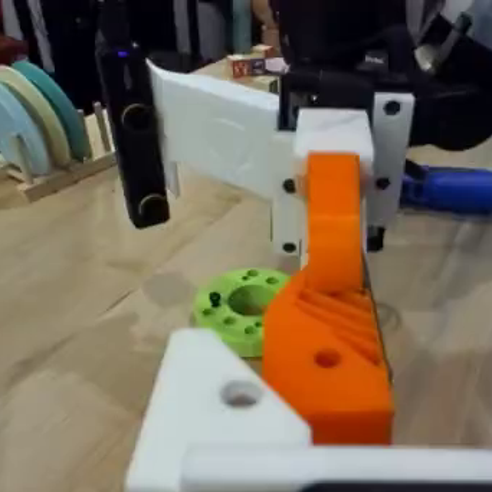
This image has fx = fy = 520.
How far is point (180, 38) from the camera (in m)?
2.60
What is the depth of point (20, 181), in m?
0.59
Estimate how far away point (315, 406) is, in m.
0.13
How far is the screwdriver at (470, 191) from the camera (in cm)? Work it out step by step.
Physical span: about 4.9 cm
Endpoints: (468, 215), (472, 169)
Span in pixels = sqrt((472 - 468)^2 + (215 - 169)^2) = 46 px
Depth = focal length * physical span / span in pixels = 520 * 4.9 / 46 = 55.4 cm
